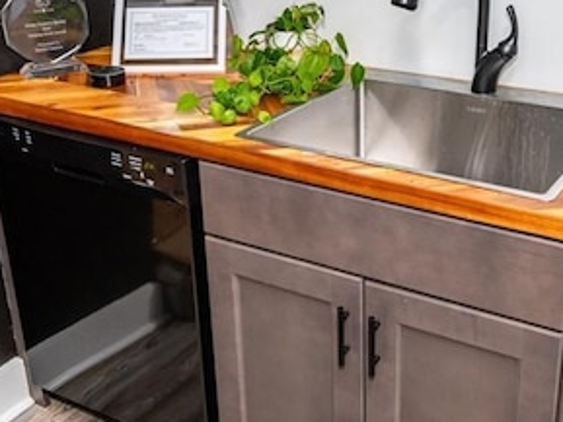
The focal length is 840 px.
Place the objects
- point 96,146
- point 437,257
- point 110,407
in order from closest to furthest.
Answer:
1. point 437,257
2. point 96,146
3. point 110,407

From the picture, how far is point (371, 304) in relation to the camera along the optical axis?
152 cm

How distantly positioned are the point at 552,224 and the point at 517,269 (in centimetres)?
11

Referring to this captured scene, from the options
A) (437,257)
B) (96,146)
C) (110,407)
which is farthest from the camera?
(110,407)

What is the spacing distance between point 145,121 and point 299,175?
1.25 ft

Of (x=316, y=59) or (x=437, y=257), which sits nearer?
(x=437, y=257)

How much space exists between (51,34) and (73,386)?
34.4 inches

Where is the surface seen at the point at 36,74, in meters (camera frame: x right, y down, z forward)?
(-0.57, -0.32, 2.01)

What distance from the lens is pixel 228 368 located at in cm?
182

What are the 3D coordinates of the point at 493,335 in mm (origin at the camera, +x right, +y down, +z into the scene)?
(359, 211, 1400)

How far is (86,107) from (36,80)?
0.26m

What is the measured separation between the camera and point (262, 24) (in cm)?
220

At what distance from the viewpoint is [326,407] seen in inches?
66.9

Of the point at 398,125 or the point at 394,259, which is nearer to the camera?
the point at 394,259

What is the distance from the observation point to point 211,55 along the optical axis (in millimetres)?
2073

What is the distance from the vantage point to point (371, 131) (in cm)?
196

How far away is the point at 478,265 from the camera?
4.49ft

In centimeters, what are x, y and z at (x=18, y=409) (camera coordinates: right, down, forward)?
(-68, 52, 227)

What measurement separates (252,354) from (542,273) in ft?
2.28

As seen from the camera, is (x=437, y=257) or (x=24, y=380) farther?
(x=24, y=380)

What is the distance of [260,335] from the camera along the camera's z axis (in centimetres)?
174

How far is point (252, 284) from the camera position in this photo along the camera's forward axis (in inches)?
66.8

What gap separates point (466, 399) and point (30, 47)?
1296 mm
